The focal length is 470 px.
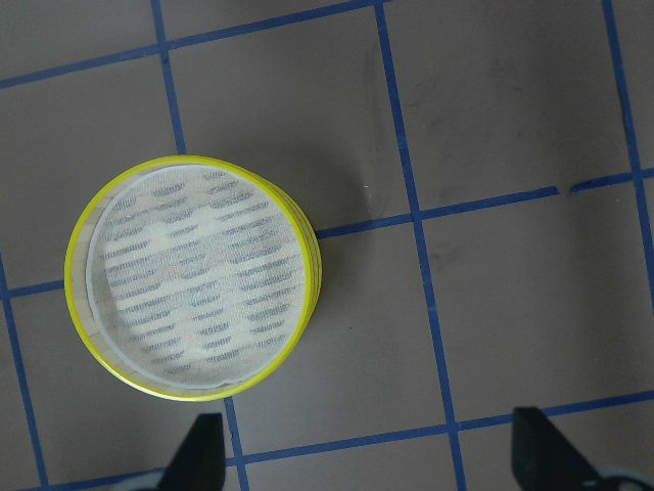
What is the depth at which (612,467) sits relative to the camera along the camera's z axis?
0.52m

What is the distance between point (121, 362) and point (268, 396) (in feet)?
0.56

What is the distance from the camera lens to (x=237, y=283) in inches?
17.43

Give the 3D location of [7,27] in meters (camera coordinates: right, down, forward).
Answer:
(-0.371, -0.246, 0.533)

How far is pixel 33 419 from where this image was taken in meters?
0.56

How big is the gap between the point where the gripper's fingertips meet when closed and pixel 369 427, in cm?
40.1

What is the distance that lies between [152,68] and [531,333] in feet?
1.68

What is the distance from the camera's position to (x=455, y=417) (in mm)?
524

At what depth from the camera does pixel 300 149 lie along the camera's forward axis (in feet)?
1.70

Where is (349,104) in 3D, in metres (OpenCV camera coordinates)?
(0.018, -0.149, 0.513)

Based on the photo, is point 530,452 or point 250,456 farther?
point 250,456

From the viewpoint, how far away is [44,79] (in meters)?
0.53

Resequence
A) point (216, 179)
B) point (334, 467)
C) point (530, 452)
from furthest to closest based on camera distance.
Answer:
point (334, 467) > point (216, 179) > point (530, 452)

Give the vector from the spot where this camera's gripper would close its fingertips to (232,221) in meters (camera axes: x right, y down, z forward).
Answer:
(-0.105, -0.080, 0.281)

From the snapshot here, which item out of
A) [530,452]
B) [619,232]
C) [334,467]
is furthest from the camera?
[334,467]

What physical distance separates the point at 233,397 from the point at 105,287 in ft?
0.63

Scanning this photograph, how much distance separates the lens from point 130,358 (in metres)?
0.45

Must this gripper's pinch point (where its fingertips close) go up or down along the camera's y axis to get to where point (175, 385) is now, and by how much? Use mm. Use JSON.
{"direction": "down", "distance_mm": 73}

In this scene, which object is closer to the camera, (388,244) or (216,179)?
(216,179)

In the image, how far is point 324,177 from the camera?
519mm

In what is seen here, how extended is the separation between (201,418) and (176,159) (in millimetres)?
309

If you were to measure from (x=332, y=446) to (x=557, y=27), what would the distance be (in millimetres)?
517

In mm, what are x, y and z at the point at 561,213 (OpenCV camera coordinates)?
(245, -31, 505)

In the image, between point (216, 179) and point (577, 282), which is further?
point (577, 282)

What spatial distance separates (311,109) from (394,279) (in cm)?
20.7

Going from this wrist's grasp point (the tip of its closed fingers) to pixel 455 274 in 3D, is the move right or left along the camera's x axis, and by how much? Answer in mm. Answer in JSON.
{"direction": "right", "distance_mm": 122}

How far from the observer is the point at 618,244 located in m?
0.50
